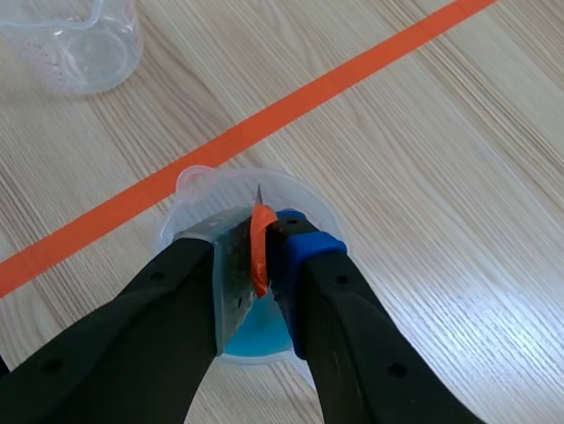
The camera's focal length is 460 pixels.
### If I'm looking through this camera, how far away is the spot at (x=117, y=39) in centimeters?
28.5 centimeters

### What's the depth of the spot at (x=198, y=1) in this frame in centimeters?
36.9 centimeters

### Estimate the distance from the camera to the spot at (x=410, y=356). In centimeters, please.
6.7 centimeters

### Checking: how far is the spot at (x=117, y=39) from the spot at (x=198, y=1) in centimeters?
11.1 centimeters

